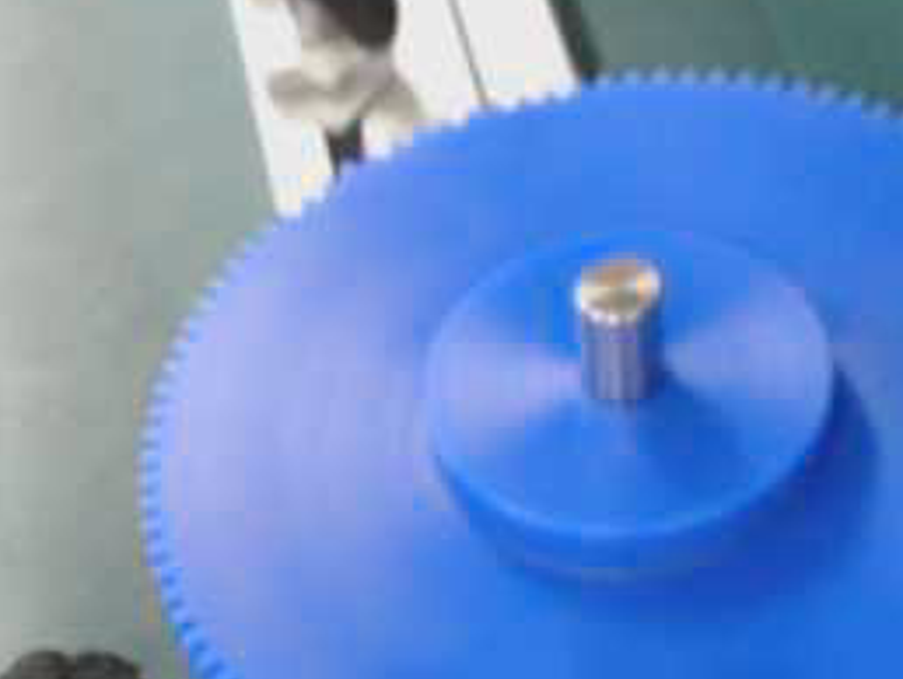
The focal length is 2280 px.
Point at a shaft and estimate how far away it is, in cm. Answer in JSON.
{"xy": [621, 327], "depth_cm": 31.5}
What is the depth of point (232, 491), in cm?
34.6
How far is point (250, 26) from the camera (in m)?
0.458
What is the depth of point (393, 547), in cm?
33.3
